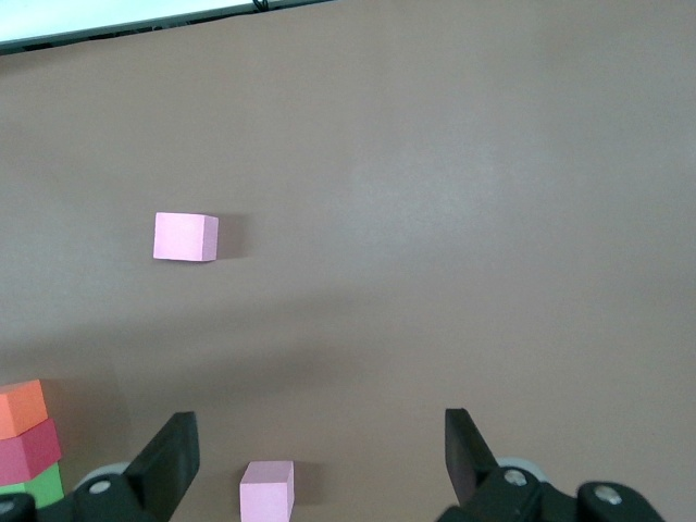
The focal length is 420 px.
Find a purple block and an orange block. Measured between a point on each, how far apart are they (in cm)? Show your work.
Purple block: pixel (185, 236), depth ~ 53.0 cm
Orange block: pixel (23, 407), depth ~ 56.5 cm
Difference across the image ~ 32.8 cm
Depth difference = 56.5 - 53.0 = 3.5 cm
Distance = sqrt(difference across the image**2 + depth difference**2) = sqrt(32.8**2 + 3.5**2) = 33.0 cm
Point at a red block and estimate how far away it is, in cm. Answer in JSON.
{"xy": [27, 454], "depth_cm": 55.0}
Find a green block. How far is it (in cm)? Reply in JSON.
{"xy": [45, 488], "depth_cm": 58.7}
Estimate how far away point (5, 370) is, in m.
0.60
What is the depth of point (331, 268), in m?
0.59
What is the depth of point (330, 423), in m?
0.60
